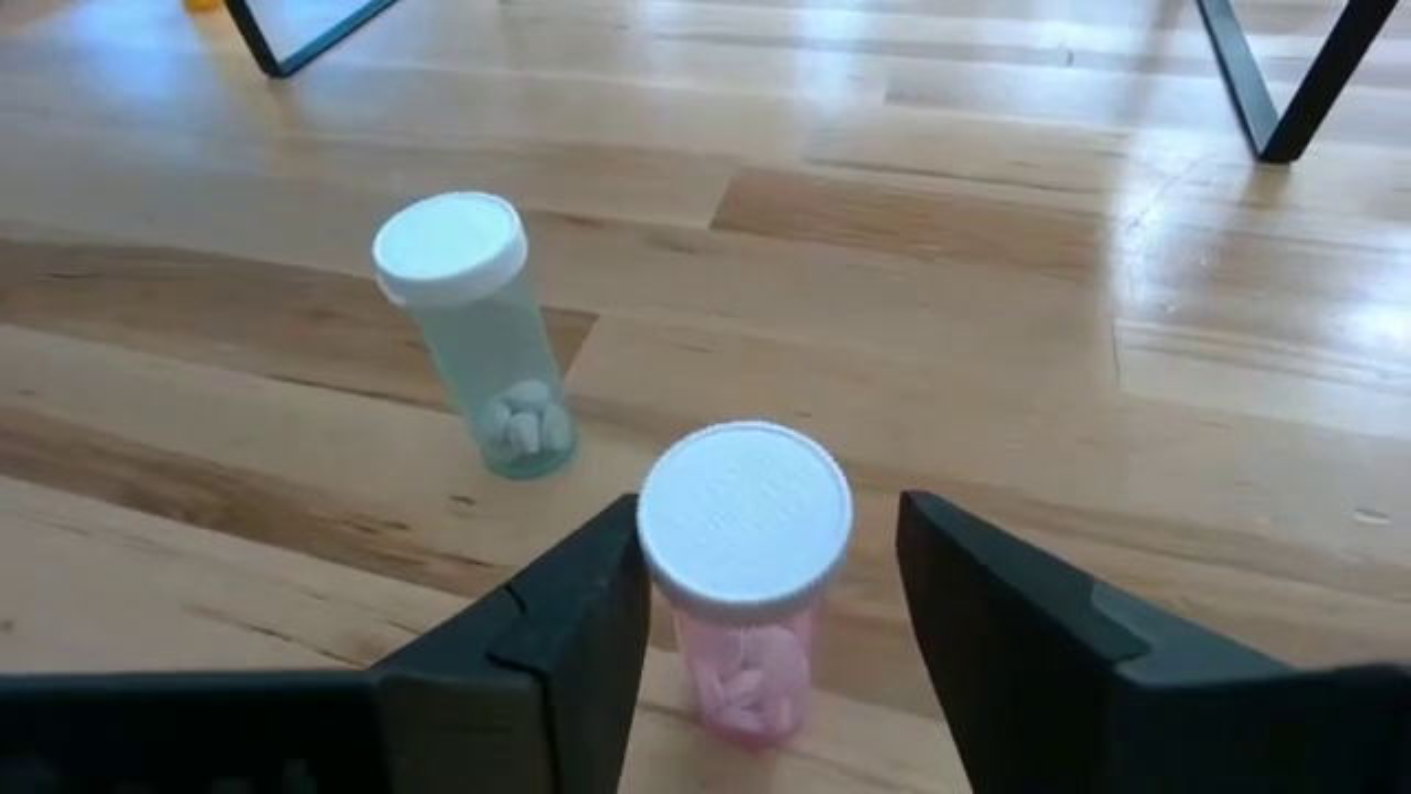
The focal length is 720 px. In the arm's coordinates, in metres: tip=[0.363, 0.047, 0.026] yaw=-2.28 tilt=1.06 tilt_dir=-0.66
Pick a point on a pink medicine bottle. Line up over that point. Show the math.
Pink medicine bottle: pixel (741, 660)
Where the gripper would land: (789, 517)
Gap right in the picture ≈ -0.008 m
Gap up in the picture ≈ -0.020 m
Picture right, in the arm's axes = (cos(yaw), sin(yaw)) = (cos(-2.28), sin(-2.28)) = (-0.651, -0.759)
Picture up, in the arm's axes = (-sin(yaw), cos(yaw)) = (0.759, -0.651)
Move = gap right × picture right + gap up × picture up = -0.008 × (-0.651, -0.759) + (-0.020) × (0.759, -0.651) = (-0.010, 0.019) m
Goal = tip + move = (0.363, 0.047) + (-0.010, 0.019) = (0.353, 0.066) m
Distance to move = √((-0.010)² + 0.019²) = 0.021 m
Lined up before the move (within 0.02 m)? 0.021 ≥ 0.02, so no
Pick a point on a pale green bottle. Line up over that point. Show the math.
Pale green bottle: pixel (488, 331)
Where the gripper would land: (789, 517)
Gap right in the picture ≈ -0.053 m
Gap up in the picture ≈ 0.039 m
Picture right, in the arm's axes = (cos(yaw), sin(yaw)) = (cos(-2.28), sin(-2.28)) = (-0.651, -0.759)
Picture up, in the arm's axes = (-sin(yaw), cos(yaw)) = (0.759, -0.651)
Move = gap right × picture right + gap up × picture up = -0.053 × (-0.651, -0.759) + 0.039 × (0.759, -0.651) = (0.064, 0.015) m
Goal = tip + move = (0.363, 0.047) + (0.064, 0.015) = (0.427, 0.062) m
Distance to move = √(0.064² + 0.015²) = 0.066 m
Lined up before the move (within 0.02 m)? 0.066 ≥ 0.02, so no
